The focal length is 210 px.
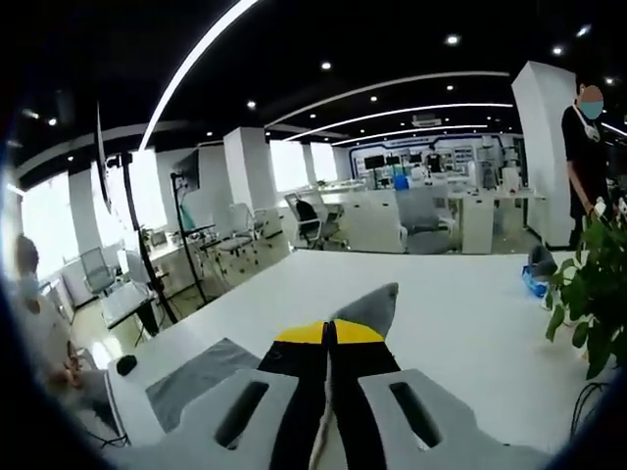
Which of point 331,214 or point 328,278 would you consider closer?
point 328,278

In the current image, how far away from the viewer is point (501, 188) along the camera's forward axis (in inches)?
78.64

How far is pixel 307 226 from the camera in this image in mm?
2565

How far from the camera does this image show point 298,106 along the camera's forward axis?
3809 mm

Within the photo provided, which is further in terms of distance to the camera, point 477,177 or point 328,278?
point 477,177

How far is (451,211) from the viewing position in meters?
2.151

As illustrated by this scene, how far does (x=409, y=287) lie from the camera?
644mm

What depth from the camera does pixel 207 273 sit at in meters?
2.939

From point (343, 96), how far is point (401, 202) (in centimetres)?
276.4

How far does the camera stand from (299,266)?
0.974 metres

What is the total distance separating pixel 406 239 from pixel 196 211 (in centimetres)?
431.4

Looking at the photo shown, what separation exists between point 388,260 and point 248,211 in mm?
2896

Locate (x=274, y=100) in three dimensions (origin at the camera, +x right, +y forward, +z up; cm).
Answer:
(-95.8, 337.4, 248.3)

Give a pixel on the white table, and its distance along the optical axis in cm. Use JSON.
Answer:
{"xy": [460, 323], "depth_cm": 41.4}

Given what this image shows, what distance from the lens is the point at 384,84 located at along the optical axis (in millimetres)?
2964

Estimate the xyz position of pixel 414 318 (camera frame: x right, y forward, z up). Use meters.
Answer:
(0.247, 0.491, -0.245)

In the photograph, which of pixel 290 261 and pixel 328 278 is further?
pixel 290 261
